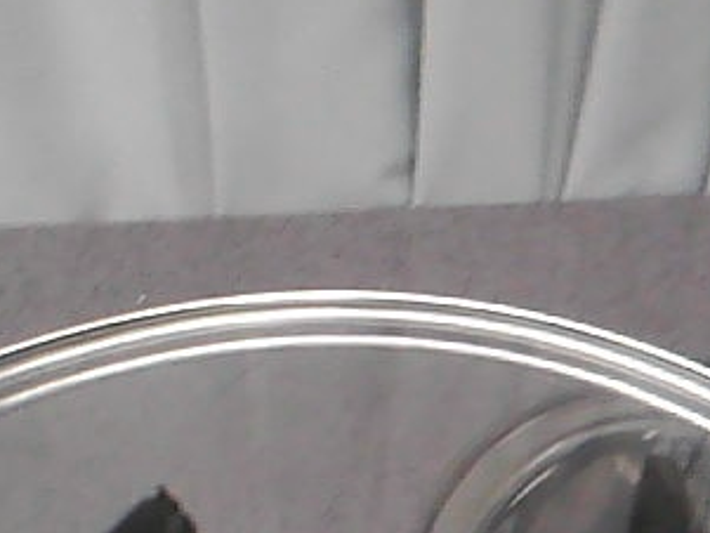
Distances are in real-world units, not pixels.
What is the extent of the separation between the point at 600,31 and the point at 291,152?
0.184 meters

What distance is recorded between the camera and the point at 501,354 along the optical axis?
21.3cm

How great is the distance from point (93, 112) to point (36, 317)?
0.113 m

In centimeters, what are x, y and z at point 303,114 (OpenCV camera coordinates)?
(-2.8, -8.3, 64.6)

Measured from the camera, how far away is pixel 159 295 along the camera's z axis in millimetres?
625

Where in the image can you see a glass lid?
(272,324)

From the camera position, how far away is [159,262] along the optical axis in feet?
2.124

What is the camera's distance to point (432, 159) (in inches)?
26.61

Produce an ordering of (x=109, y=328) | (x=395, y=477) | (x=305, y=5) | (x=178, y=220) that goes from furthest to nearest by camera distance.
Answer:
(x=178, y=220) → (x=305, y=5) → (x=395, y=477) → (x=109, y=328)

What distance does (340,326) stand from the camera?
218 millimetres

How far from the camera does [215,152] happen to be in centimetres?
65.6

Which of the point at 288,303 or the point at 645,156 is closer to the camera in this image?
the point at 288,303

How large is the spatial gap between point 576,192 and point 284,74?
0.200 metres

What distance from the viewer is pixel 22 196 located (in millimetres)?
664

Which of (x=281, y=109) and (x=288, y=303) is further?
(x=281, y=109)

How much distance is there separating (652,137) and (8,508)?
0.427m

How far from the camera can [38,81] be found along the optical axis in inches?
24.36

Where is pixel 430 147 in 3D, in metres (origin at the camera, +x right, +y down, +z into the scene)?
(0.044, -0.068, 0.669)
